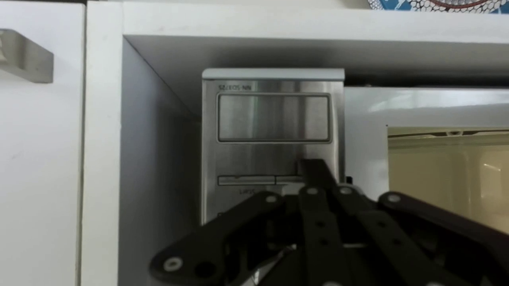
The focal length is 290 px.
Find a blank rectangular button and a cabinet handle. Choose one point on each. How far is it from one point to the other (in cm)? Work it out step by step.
Blank rectangular button: at (225, 180), depth ≈ 16.9 cm
Cabinet handle: at (25, 58), depth ≈ 13.7 cm
Gap across the image ≈ 10.9 cm
Depth gap = 16.9 - 13.7 = 3.2 cm
Distance = √(gap across the image² + depth gap²) = √(10.9² + 3.2²) = 11.4 cm
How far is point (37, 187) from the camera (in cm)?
15.3
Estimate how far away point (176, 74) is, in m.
0.230
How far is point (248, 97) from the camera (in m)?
0.173
